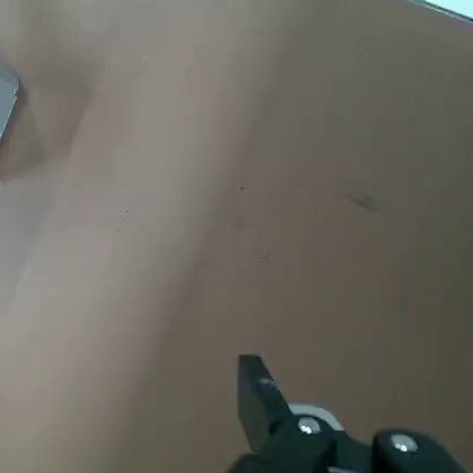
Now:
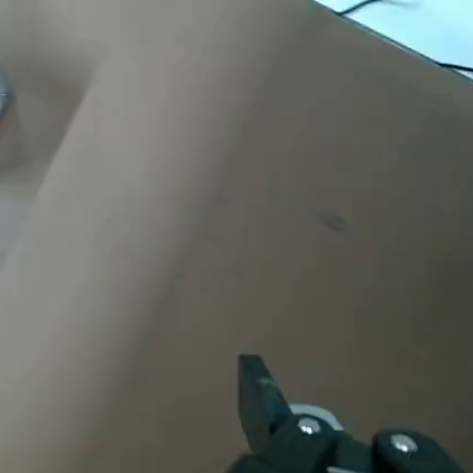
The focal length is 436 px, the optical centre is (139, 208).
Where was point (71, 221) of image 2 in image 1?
[89, 216]
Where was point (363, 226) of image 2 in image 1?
[399, 205]
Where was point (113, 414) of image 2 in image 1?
[144, 409]
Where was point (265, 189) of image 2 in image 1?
[288, 172]
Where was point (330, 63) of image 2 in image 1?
[352, 32]
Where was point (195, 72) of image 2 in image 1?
[208, 54]
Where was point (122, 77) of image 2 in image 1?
[133, 66]
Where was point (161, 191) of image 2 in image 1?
[180, 180]
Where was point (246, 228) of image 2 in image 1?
[270, 213]
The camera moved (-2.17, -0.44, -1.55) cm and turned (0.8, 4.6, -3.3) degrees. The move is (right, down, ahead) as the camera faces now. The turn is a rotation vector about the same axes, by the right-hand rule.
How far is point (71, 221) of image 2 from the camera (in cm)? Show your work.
Match in image 1: (89, 216)
Lens distortion: small
Corrected for the turn = (89, 216) rotated by (-0.8, -4.6, 3.3) degrees = (53, 218)
Parallax in x = 53 - 71 = -18 px
Pixels from centre = 53 - 139 = -86 px
Depth = (focal length * move right - pixels from centre * move ahead) / parallax = (436 * (-2.17) - (-86) * (-1.55)) / (-18) = (-946.12 - 133.3) / (-18) = -1079.42 / (-18) = 60.0 cm
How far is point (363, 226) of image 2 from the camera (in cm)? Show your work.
Match in image 1: (399, 205)
Lens distortion: small
Corrected for the turn = (399, 205) rotated by (-0.8, -4.6, 3.3) degrees = (353, 224)
Parallax in x = 353 - 363 = -10 px
Pixels from centre = 353 - 139 = 214 px
Depth = (focal length * move right - pixels from centre * move ahead) / parallax = (436 * (-2.17) - 214 * (-1.55)) / (-10) = (-946.12 - (-331.7)) / (-10) = -614.42 / (-10) = 61.4 cm
